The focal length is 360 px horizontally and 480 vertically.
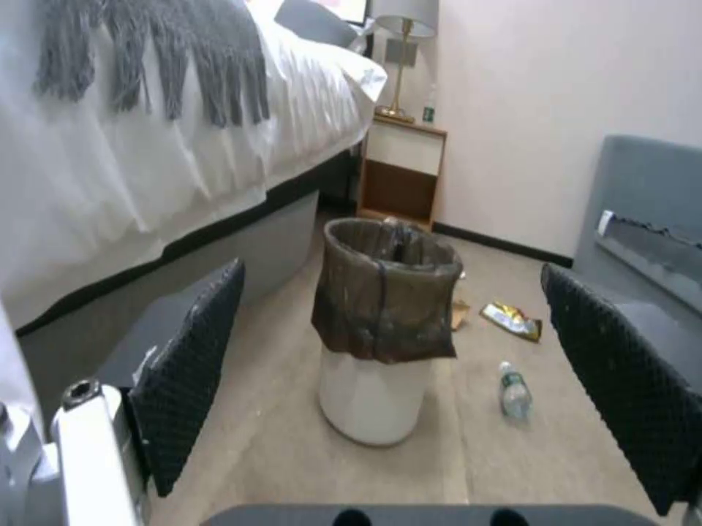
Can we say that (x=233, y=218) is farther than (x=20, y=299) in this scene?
Yes

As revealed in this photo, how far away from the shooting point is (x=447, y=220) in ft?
6.395

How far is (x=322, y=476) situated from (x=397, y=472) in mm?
123

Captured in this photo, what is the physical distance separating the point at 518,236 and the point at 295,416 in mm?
1643

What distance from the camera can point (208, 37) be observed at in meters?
0.512

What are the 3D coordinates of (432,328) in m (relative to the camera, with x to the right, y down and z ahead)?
(0.128, 0.072, 0.547)

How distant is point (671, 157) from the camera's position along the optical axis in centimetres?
150.2

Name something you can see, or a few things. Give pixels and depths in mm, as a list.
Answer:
- trash can [384,329]: 528 mm

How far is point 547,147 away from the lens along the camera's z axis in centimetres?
175.7

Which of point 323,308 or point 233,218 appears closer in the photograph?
point 323,308

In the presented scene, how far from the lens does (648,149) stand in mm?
1528

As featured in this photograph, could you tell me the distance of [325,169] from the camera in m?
1.311

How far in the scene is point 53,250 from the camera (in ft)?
1.091

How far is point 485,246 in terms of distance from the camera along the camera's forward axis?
191.9cm

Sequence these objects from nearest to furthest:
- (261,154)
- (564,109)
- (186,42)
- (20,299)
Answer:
(20,299), (186,42), (261,154), (564,109)

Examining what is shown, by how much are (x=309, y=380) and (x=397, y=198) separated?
1179mm

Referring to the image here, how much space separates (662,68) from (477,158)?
822 mm

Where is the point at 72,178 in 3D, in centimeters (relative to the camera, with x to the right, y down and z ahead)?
(-26.2, -6.2, 33.4)
